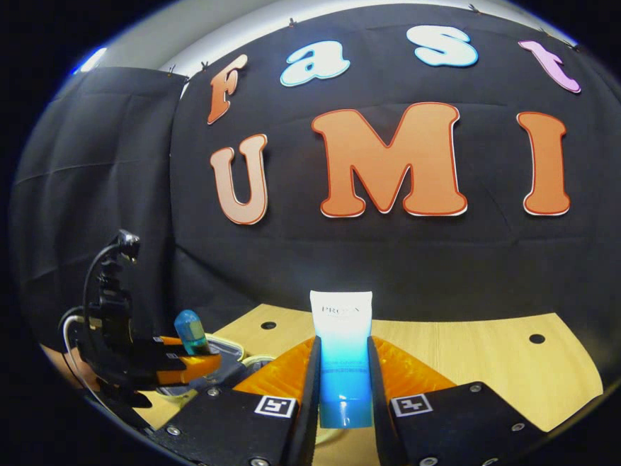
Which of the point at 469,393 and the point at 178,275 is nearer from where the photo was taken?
the point at 469,393

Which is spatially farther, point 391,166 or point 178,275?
point 178,275

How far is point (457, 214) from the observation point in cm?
42.3

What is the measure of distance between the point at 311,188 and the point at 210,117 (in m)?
0.578

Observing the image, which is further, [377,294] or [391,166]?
[377,294]

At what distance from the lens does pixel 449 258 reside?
0.467m

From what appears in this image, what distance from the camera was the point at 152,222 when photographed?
2.666ft

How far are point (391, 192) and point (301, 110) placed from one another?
1.129 ft

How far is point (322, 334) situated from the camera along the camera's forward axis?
0.135 m

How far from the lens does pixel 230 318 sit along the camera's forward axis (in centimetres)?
87.6

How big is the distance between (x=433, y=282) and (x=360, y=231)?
0.243 metres

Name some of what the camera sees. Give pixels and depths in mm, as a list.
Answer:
- tube [343, 345]: 126 mm

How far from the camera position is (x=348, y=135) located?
1.581 feet

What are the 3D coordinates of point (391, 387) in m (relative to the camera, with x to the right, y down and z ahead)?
(0.032, 0.076, 0.073)

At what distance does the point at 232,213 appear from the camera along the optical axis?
0.733m

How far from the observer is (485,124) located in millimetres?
328

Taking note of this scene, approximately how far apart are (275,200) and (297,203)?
72 mm

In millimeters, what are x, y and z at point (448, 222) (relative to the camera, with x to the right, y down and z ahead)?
(303, -30, 440)
